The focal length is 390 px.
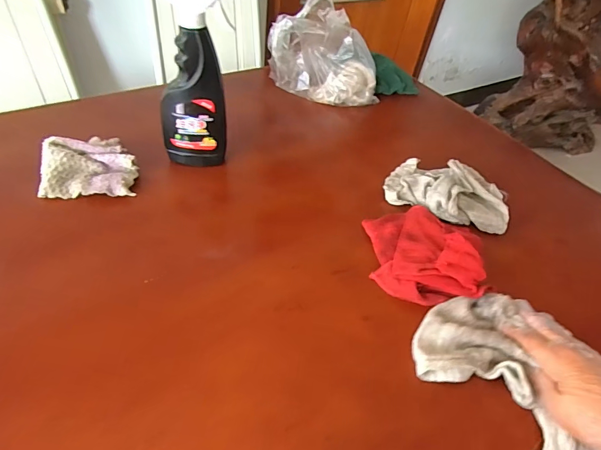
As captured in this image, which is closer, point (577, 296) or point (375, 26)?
point (577, 296)

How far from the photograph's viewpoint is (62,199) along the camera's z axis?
1.682 ft

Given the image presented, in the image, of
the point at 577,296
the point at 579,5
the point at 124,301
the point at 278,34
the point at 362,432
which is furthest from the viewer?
the point at 579,5

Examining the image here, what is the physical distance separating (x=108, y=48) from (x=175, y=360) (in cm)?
111.8

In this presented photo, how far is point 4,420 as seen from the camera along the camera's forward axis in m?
0.320

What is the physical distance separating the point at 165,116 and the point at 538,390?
1.776 ft

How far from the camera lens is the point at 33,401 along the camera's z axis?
1.085ft

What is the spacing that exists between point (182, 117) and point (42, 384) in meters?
0.354

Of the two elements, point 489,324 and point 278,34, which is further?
point 278,34

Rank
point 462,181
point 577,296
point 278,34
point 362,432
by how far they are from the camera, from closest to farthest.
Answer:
point 362,432
point 577,296
point 462,181
point 278,34

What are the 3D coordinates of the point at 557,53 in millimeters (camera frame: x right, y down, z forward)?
(1183, -792, 1790)

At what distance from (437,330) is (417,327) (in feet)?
0.072

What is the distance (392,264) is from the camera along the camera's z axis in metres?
0.472

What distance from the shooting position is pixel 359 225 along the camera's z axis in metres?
0.546

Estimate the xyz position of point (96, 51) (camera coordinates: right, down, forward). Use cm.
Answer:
(-59.7, -50.8, 113.7)

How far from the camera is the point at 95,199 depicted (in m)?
0.522

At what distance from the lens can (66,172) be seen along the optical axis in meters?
0.526

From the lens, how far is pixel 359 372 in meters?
0.396

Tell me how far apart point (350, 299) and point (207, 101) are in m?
0.320

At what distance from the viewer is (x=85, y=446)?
324mm

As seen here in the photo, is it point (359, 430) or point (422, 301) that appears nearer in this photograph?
point (359, 430)

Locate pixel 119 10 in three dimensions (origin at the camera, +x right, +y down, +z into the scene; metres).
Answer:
(-0.526, -0.625, 1.130)

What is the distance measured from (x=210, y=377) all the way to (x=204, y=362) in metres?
0.017
